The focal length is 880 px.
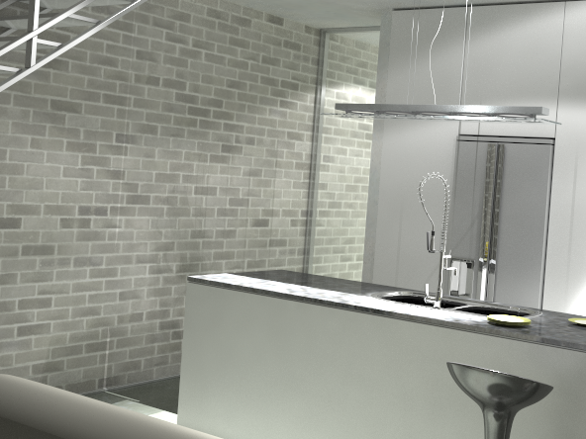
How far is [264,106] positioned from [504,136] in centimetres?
220

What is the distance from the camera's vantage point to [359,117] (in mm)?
5528

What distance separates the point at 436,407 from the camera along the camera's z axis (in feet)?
14.3

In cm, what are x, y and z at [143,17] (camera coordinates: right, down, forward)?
(-108, -146, 642)

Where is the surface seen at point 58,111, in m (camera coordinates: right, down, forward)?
(-1.54, -0.72, 5.95)

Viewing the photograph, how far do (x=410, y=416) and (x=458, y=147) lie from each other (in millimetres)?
2513

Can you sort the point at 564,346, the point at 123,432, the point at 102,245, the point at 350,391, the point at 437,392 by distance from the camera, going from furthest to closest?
the point at 102,245
the point at 350,391
the point at 437,392
the point at 564,346
the point at 123,432

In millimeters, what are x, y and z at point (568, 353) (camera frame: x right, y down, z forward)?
(1255, 613, 3927)

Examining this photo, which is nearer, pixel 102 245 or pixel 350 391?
pixel 350 391

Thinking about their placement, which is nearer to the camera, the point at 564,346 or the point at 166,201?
the point at 564,346

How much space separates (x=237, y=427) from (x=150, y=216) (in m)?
2.05

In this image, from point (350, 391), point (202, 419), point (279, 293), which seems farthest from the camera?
point (202, 419)

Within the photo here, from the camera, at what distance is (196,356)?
17.7ft

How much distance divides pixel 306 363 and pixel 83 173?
7.42 ft

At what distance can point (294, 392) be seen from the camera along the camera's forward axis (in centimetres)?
493

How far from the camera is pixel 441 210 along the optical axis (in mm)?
6491

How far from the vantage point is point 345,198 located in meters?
7.84

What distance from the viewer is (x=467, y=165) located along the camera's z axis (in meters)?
6.31

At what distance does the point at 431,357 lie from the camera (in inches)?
172

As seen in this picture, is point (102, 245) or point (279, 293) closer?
point (279, 293)

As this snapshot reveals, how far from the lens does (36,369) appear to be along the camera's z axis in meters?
6.02

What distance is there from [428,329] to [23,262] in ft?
9.30

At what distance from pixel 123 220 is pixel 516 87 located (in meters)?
2.98
